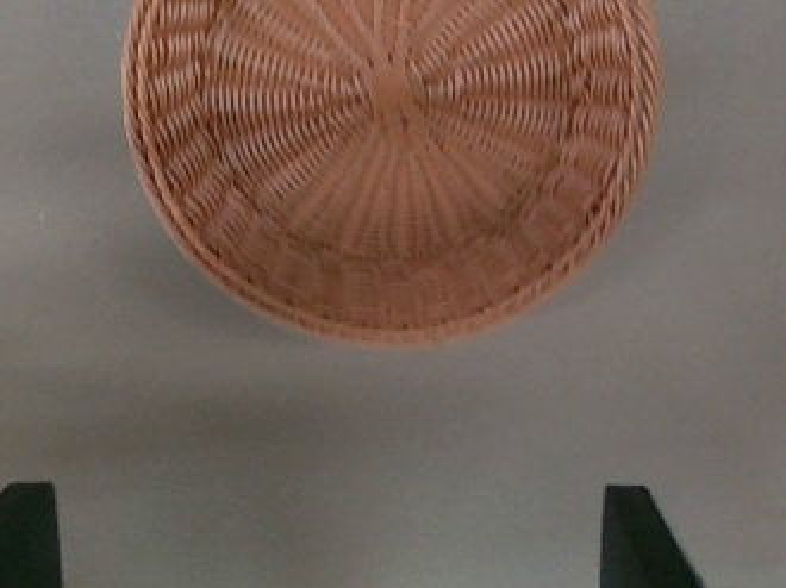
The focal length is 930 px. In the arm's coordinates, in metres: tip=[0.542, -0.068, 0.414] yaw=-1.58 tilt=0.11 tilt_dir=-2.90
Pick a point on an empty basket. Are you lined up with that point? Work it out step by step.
Empty basket: pixel (389, 79)
Going straight down, the gripper lands at: (362, 107)
Gap right in the picture: about 0.016 m
Gap up in the picture: about 0.017 m
Picture right, in the arm's axes = (cos(yaw), sin(yaw)) = (cos(-1.58), sin(-1.58)) = (-0.009, -1.000)
Picture up, in the arm's axes = (-sin(yaw), cos(yaw)) = (1.000, -0.009)
Move = gap right * picture right + gap up * picture up = 0.016 * (-0.009, -1.000) + 0.017 * (1.000, -0.009) = (0.017, -0.016) m
Goal = tip + move = (0.542, -0.068) + (0.017, -0.016) = (0.559, -0.084) m
Distance to move = sqrt(0.017^2 + (-0.016)^2) = 0.023 m
Lined up (within 0.02 m)? 0.023 >= 0.02, so no
